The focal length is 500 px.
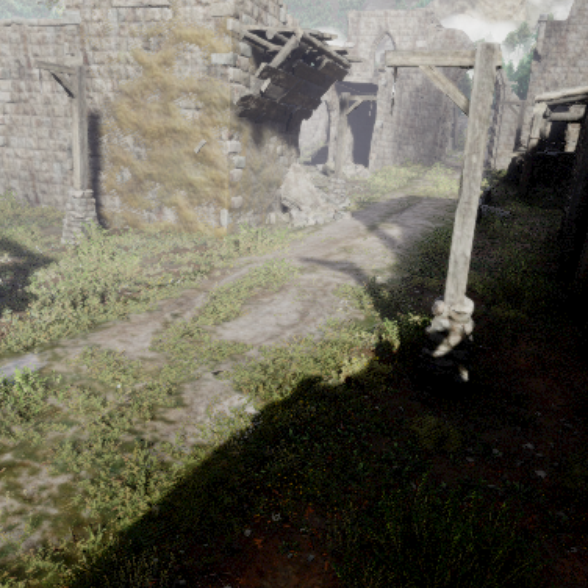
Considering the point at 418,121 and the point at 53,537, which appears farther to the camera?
the point at 418,121

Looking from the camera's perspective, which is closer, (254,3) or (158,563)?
(158,563)

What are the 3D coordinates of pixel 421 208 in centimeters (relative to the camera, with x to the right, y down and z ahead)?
(563, -378, 2137)

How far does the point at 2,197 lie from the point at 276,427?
18197 mm

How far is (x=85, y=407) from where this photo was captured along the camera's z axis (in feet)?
21.3

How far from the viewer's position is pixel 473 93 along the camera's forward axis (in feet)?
21.1

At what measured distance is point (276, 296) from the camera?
35.3 ft

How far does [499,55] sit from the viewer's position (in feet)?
20.5

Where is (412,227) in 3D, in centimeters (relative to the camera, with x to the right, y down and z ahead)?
(429, -243, 1764)

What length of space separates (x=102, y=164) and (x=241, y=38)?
246 inches

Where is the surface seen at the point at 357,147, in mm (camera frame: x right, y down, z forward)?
(4961, -11308, 37563)

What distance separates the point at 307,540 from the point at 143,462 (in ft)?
5.98

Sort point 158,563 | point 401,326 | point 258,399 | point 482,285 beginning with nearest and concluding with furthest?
point 158,563 → point 258,399 → point 401,326 → point 482,285

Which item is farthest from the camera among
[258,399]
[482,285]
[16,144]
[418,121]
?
[418,121]

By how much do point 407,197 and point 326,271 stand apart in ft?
42.3

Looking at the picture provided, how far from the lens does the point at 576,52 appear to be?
99.2 ft

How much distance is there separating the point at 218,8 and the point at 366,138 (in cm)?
2452

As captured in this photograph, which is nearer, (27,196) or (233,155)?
(233,155)

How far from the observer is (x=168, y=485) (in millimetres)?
5157

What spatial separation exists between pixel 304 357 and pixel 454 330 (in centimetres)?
233

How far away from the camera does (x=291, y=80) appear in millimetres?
15902

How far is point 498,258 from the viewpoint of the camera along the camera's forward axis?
14.6 metres

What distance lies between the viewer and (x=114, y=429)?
5.84 m
